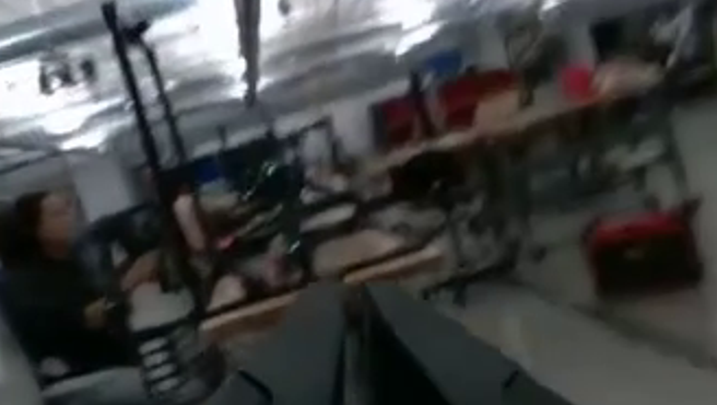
distance camera the surface at (597, 195) -> I'd say 4.71m.
I'd like the distance from the camera to the surface at (643, 101). -> About 4.57m from the camera.
Please give distance of the surface at (372, 355) from the surface at (92, 403). -> It's about 2.61m.
Is the surface at (372, 355) at less than 0.04m from the camera? -> no
Which one's further back, the surface at (272, 71) or the surface at (92, 403)? -> The surface at (272, 71) lies farther out.
distance from camera to the surface at (193, 58)? -> Maybe 4.48m.
What is the direct line distance between the surface at (193, 58) and the surface at (597, 195)? -> roughly 2.74m
